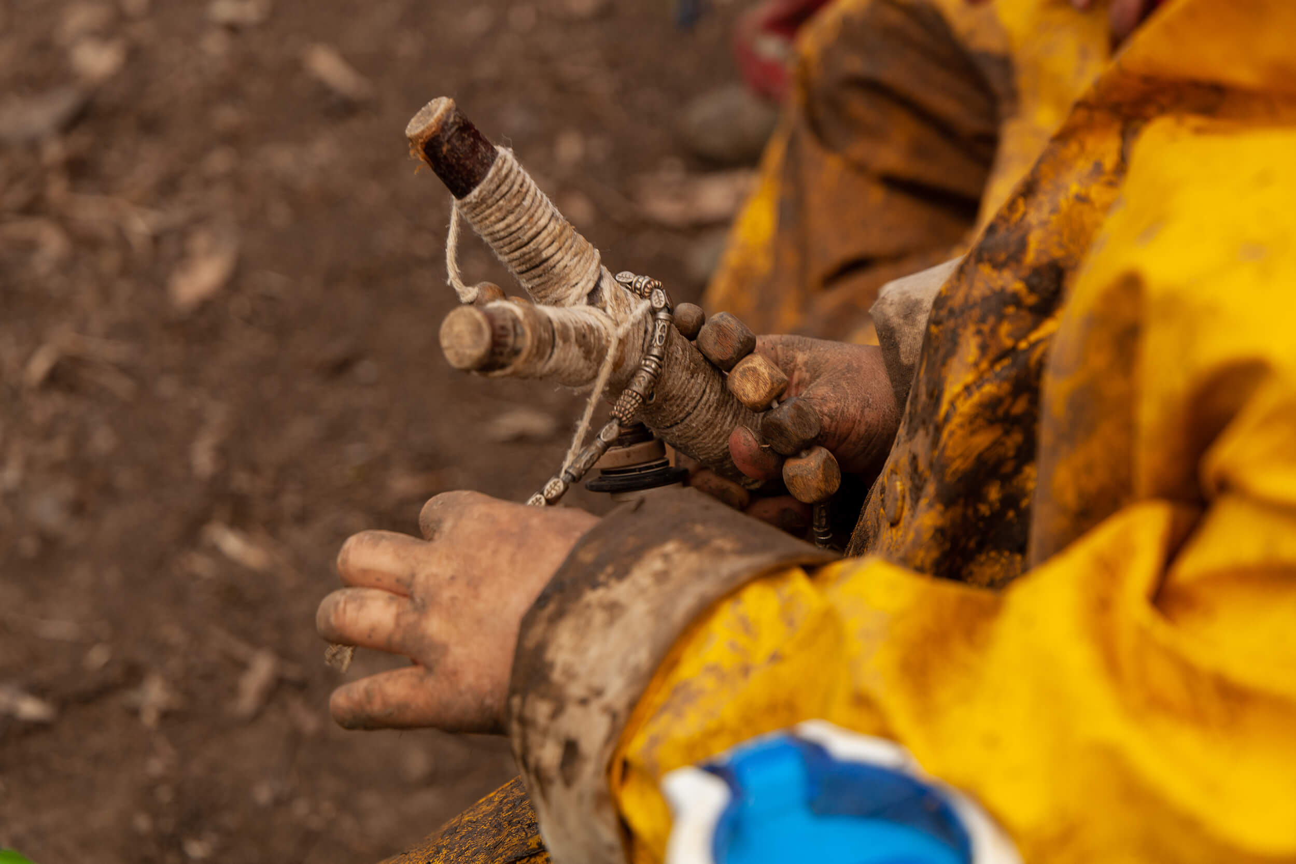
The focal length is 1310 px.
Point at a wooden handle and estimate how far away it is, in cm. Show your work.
Location: (565, 307)
Opposite edges: (406, 128), (740, 482)
Size in pixels = sqrt((740 - 406)^2 + (482 - 128)^2) = 487 px
Actual size ≈ 14.0 cm
Distance from the camera = focal length * actual size / size in pixels = 1310 * 14.0 / 487 = 37.7 cm
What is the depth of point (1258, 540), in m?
0.27
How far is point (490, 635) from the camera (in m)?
0.34
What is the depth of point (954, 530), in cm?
35.5
